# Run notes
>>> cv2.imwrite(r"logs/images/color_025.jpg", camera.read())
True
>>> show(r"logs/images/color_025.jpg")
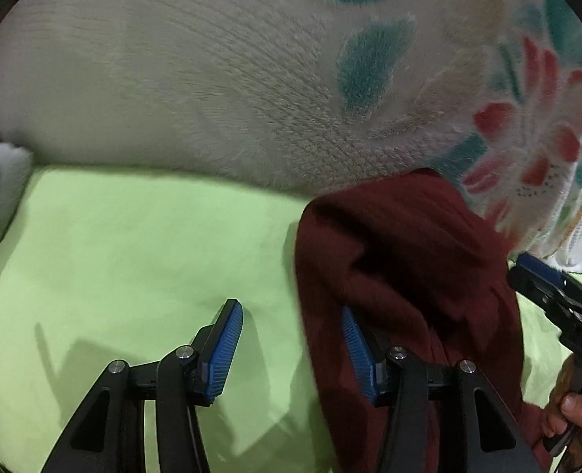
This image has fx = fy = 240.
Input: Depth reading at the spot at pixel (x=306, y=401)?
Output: Approximately 12.0 centimetres
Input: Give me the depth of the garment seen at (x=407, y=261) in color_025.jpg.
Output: Approximately 13.0 centimetres
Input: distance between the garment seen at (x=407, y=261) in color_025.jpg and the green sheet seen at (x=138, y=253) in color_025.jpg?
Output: Approximately 16.6 centimetres
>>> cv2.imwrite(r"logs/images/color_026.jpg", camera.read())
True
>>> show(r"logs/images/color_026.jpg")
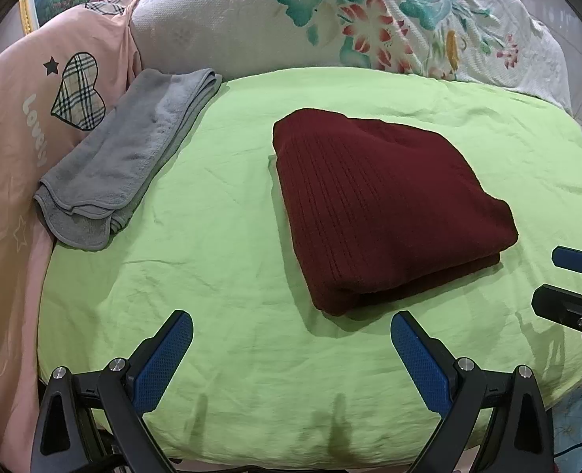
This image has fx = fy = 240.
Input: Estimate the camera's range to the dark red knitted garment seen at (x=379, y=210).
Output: Approximately 18.4 centimetres
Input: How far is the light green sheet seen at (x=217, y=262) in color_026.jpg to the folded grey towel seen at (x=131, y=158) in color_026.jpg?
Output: Approximately 27.8 centimetres
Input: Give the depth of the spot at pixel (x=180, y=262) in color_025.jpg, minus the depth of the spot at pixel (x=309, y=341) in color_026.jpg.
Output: -5.4 centimetres
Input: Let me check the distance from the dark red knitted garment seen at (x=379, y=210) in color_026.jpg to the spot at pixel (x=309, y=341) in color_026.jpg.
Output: Approximately 12.4 centimetres
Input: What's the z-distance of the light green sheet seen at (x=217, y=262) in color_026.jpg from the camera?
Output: Approximately 25.5 centimetres
